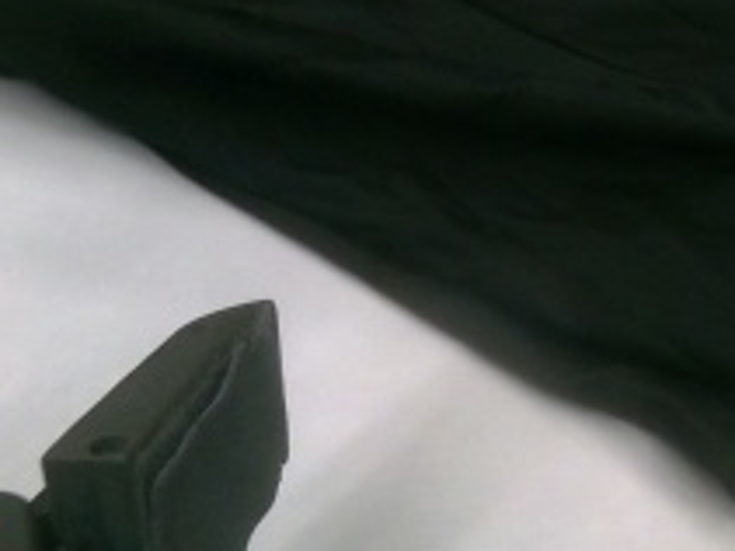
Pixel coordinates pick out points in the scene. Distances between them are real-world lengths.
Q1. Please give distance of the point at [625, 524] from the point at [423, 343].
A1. 5.7 cm

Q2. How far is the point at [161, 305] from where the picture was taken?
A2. 16.6 cm

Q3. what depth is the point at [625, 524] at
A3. 14.6 cm

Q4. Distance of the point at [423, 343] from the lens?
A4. 16.6 cm

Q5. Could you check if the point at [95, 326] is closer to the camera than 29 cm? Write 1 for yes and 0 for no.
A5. 1

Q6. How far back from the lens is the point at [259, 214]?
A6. 18.3 cm

